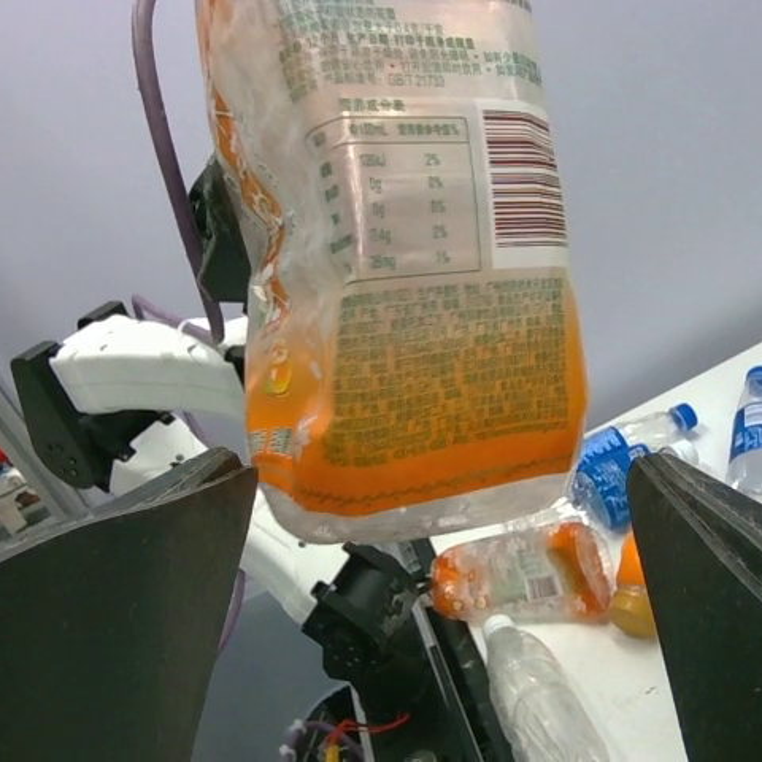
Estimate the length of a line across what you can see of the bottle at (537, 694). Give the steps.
Real span ≈ 6.3 cm
Edges: (499, 715), (567, 678)
Span in the image = sqrt((567 - 499)^2 + (715 - 678)^2) = 77 px
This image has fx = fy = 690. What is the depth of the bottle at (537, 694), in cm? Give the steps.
Distance = focal length * real span / span in the image = 690 * 6.3 / 77 = 56.5 cm
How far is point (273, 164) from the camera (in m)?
0.143
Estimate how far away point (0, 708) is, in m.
0.067
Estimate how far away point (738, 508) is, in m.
0.106
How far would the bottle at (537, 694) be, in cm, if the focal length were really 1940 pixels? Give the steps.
Distance = focal length * real span / span in the image = 1940 * 6.3 / 77 = 158.7 cm
